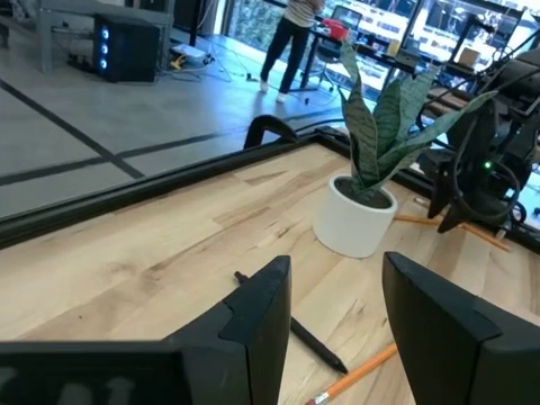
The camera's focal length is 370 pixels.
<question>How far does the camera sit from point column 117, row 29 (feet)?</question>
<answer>About 10.4 feet</answer>
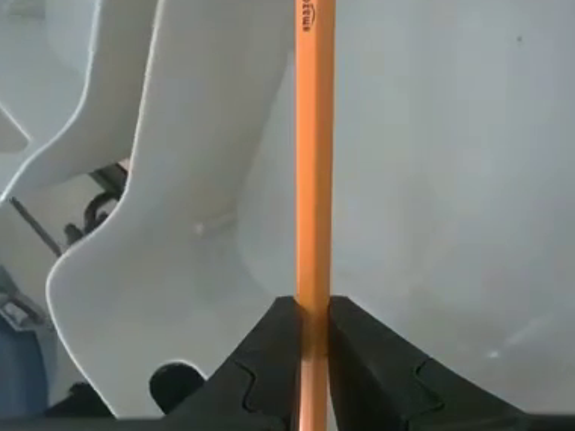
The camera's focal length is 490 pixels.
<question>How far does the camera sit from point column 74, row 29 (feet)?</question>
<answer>About 0.8 feet</answer>
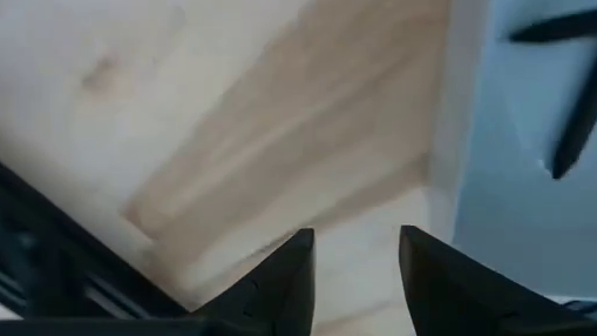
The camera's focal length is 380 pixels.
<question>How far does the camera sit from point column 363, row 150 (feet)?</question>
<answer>About 0.7 feet</answer>
